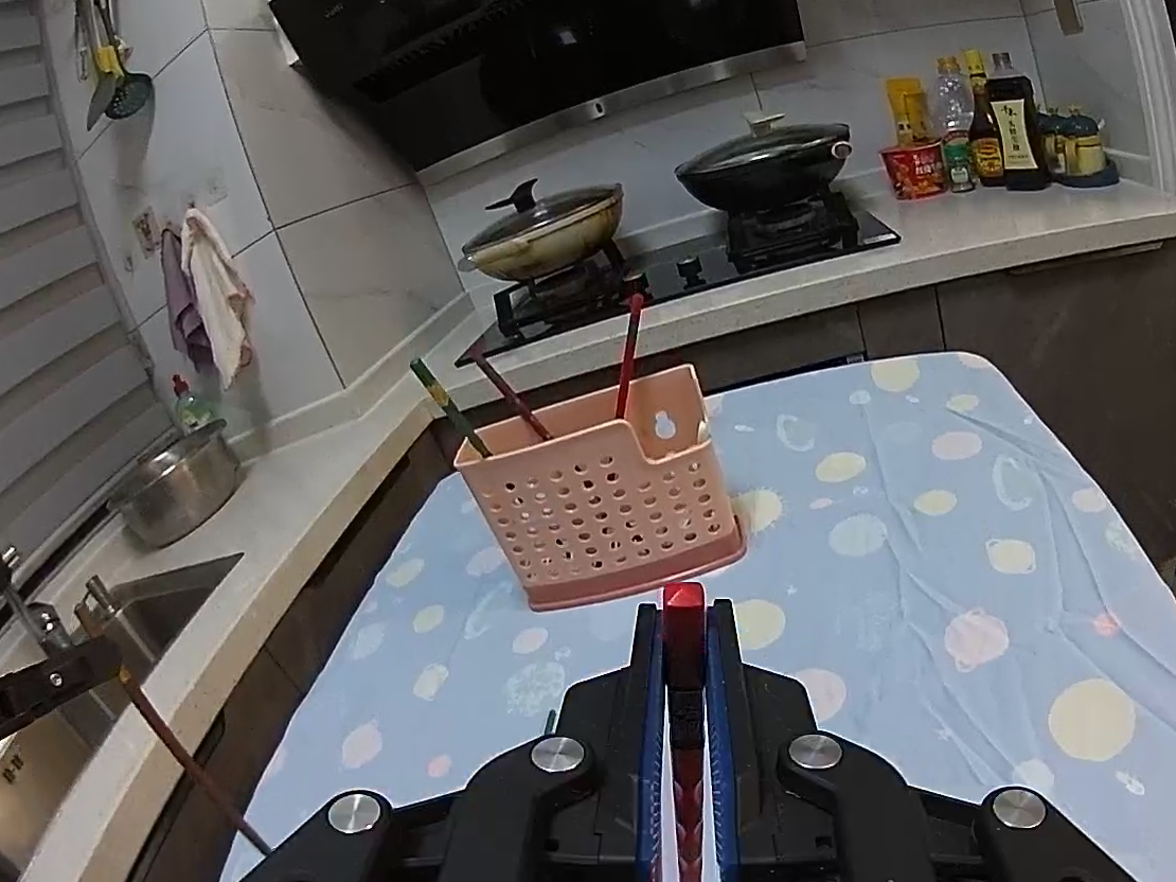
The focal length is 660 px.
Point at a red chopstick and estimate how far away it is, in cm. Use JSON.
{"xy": [626, 375], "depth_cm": 48.0}
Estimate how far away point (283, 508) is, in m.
0.772
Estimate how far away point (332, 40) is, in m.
0.883
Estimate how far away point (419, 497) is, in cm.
93.6
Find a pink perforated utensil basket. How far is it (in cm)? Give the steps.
Pixel: (608, 509)
Endpoints: (491, 529), (717, 462)
Size in pixels = sqrt((717 - 491)^2 + (529 - 462)^2) = 236 px
Real size: about 18.1 cm
Distance = focal length * real size / size in pixels = 660 * 18.1 / 236 = 50.6 cm
